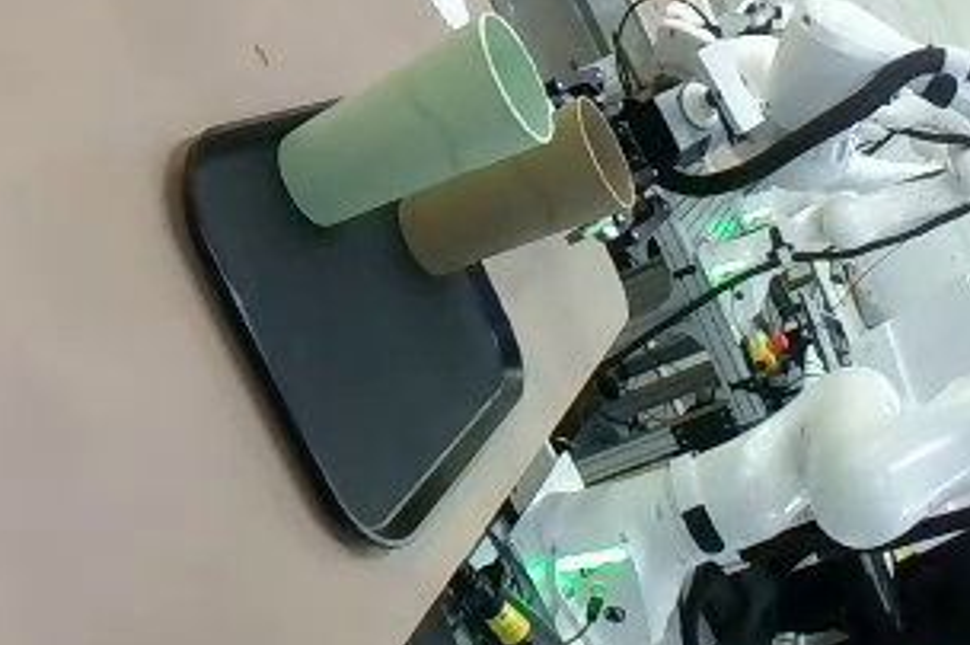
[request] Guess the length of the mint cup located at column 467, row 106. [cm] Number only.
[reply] 17.0
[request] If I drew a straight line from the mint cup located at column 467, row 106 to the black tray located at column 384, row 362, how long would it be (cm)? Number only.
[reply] 18.4
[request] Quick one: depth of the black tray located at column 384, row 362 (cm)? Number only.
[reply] 73.6
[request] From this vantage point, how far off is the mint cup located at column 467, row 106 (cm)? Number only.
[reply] 64.6
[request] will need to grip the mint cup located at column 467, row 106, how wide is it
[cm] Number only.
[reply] 7.0
